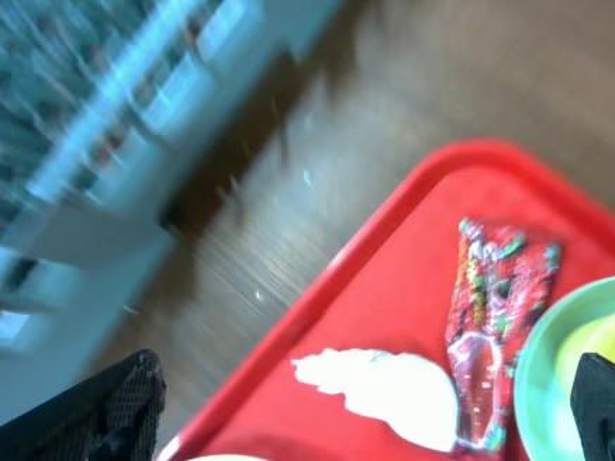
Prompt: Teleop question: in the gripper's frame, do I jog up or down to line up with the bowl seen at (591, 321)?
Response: down

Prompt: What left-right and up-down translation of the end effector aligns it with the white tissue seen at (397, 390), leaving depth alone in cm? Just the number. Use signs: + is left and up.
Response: (-1.6, -12.6)

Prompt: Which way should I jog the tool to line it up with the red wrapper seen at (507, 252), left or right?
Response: right

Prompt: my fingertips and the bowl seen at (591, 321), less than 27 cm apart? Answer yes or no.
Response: Yes.

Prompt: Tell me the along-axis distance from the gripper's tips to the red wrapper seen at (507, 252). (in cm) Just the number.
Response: 16.7

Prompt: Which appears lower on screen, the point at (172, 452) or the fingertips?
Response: The point at (172, 452).

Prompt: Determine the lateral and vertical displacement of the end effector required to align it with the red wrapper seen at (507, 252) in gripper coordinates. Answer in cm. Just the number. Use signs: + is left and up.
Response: (-8.3, -6.8)

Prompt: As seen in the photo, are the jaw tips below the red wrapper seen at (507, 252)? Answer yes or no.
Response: Yes.

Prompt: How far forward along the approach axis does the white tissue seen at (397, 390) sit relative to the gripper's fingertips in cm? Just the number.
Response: 11.6

